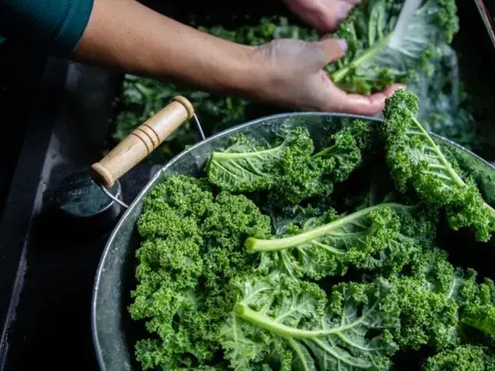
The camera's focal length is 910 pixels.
Q1. What depth would a depth sensor at the camera report for the kale stem seen at (x=313, y=232)?
A: 170.9 centimetres B: 327.2 centimetres C: 89.3 centimetres
A1. C

Q2. What's the camera's distance to the wooden handle seen at (x=142, y=142)?
A: 177.3 centimetres B: 90.6 centimetres C: 46.3 centimetres
A2. B

Q3. From where this photo was taken, how far away is the point at (x=223, y=252)?
A: 88.6 centimetres B: 186.2 centimetres
A3. A

Q4. Which is closer to where the photo was taken from, the curly kale leaf seen at (x=341, y=243) or the point at (x=118, y=60)?
A: the point at (x=118, y=60) B: the curly kale leaf seen at (x=341, y=243)
A4. B

Q5. Q: distance between the point at (x=118, y=60) and the curly kale leaf seen at (x=341, y=243)?
A: 18.4 centimetres B: 173.9 centimetres C: 38.9 centimetres D: 82.2 centimetres
A5. C

